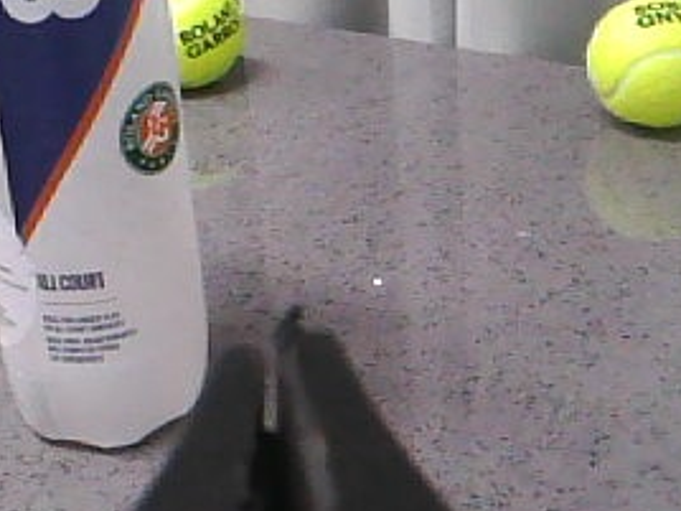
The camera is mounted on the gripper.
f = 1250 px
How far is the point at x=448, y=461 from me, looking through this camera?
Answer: Around 42.7 cm.
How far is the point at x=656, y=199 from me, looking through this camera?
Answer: Around 57.8 cm.
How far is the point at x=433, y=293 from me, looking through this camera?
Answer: Around 51.5 cm.
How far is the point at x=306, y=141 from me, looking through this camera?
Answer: Around 65.1 cm.
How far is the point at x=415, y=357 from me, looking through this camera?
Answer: Around 47.9 cm.
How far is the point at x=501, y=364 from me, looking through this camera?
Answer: Around 47.2 cm.
